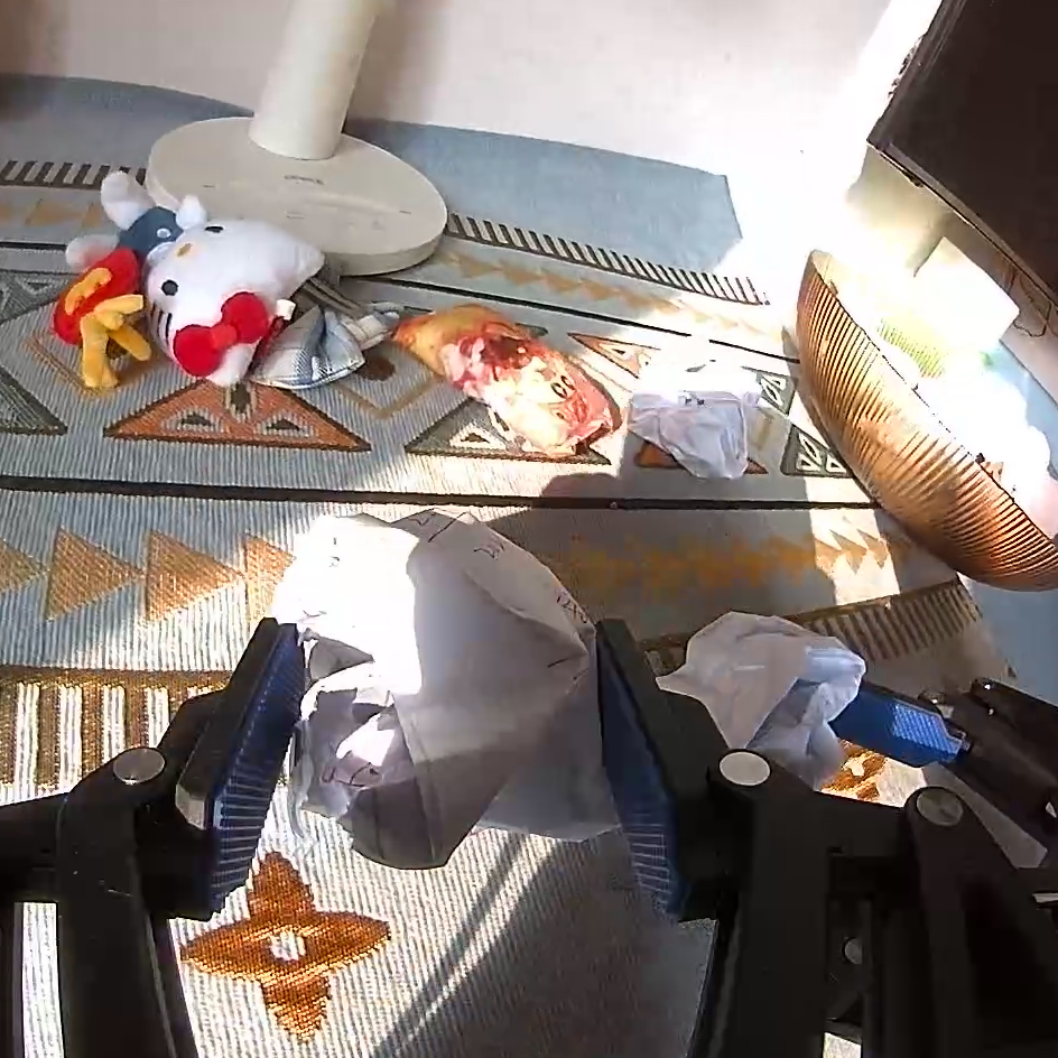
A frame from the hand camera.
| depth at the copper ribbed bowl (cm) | 25.4 |
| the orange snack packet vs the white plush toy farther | orange snack packet |
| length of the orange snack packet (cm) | 7.8 |
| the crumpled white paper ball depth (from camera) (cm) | 8.7 |
